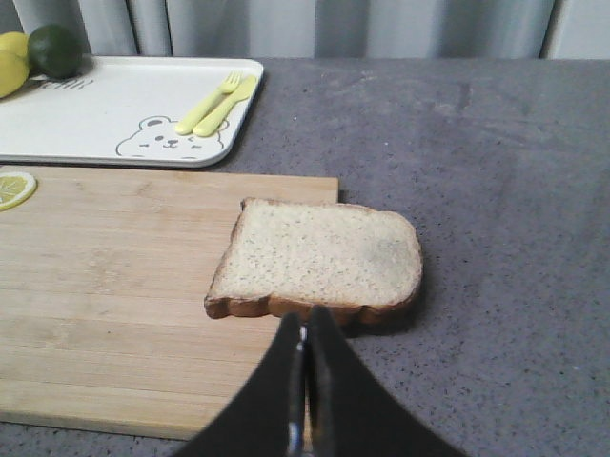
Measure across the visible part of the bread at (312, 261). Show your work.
Real size ≈ 13.4 cm
Edge pixels: (223, 257), (421, 267)
Size in the image = √((421 − 223)² + (267 − 257)²) = 198 px
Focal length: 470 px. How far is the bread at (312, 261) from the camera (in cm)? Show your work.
Depth = focal length × real size / size in the image = 470 × 13.4 / 198 = 31.8 cm
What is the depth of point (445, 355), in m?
0.296
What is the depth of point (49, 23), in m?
0.728
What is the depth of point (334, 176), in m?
0.452
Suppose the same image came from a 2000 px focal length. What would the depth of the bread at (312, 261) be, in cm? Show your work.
Depth = focal length × real size / size in the image = 2000 × 13.4 / 198 = 135.4 cm
